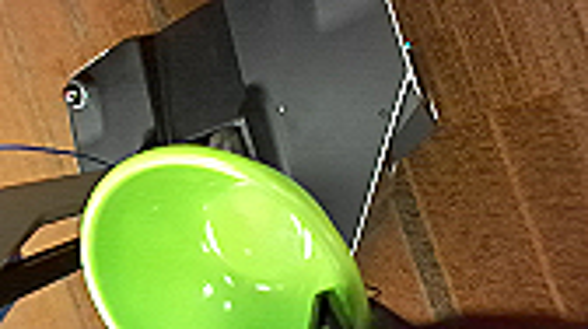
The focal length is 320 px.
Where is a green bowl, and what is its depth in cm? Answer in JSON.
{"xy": [211, 239], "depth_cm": 16.6}
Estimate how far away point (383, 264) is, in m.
0.741
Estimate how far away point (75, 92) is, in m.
0.611
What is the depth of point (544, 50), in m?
0.581
